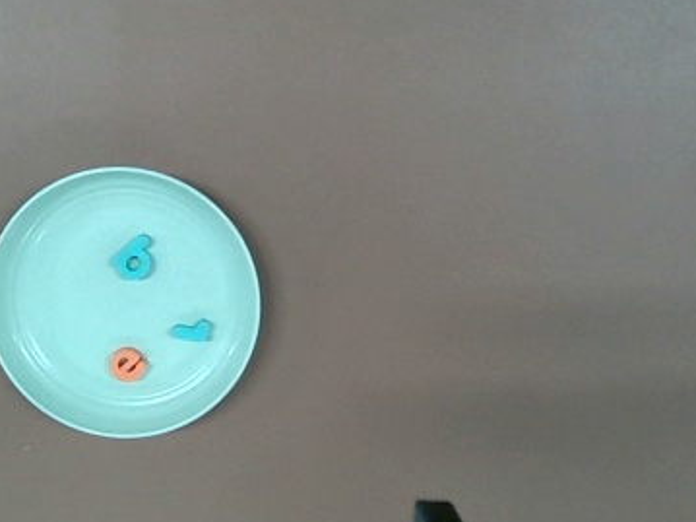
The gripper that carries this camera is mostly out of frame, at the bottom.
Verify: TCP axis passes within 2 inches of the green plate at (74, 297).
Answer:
No.
